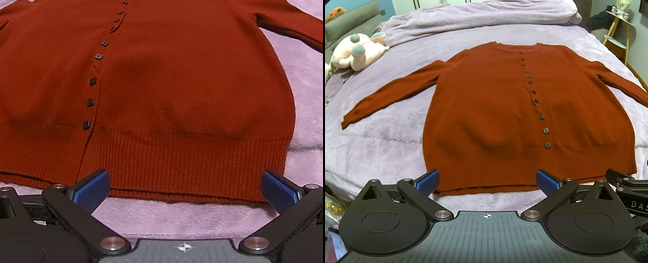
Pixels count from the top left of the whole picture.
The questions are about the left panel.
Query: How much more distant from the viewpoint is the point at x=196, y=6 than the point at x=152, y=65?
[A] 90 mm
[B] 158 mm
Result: [A]
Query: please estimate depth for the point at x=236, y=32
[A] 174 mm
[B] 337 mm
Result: [B]
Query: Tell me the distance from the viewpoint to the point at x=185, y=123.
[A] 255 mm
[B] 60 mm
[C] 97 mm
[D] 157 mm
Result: [A]
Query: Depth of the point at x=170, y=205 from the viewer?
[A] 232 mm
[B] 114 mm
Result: [A]
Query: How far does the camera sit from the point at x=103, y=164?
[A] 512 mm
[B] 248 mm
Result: [B]
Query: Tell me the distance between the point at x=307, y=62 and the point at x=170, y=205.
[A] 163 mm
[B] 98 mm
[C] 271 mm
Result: [C]
